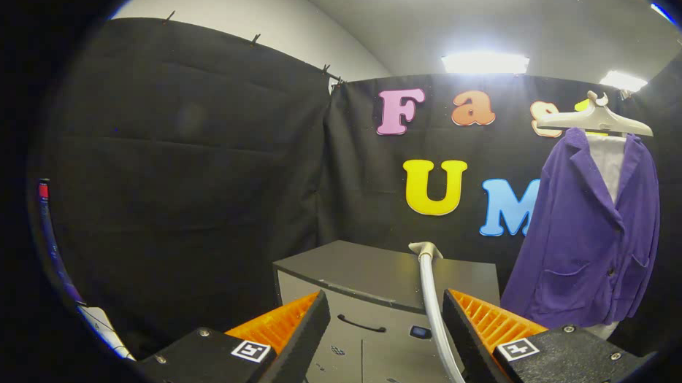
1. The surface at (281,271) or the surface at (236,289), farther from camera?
It would be the surface at (236,289).
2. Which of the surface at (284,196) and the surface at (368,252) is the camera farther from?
the surface at (284,196)
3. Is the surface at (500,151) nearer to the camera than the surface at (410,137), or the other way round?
Closer: the surface at (500,151)
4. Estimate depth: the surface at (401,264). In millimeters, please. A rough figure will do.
About 579 mm from the camera.
